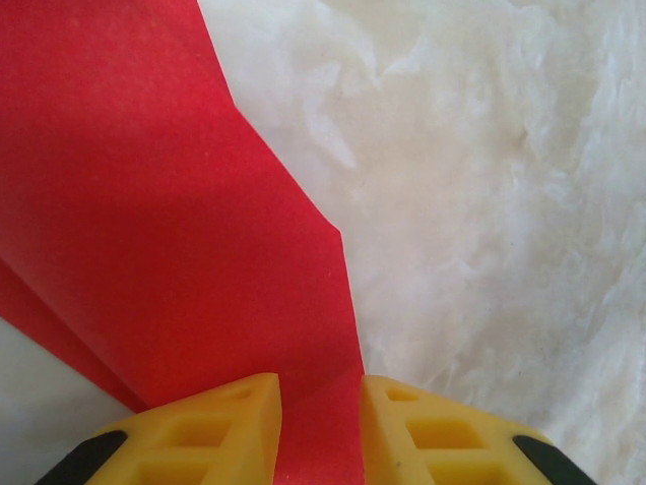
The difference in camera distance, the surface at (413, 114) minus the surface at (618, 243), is -3.7 in.
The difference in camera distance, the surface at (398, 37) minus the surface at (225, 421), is 1.6 in.
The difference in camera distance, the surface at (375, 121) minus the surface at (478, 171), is -1.1 in.
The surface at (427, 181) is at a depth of 4.8 in.
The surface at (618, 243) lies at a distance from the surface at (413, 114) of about 6.5 in.
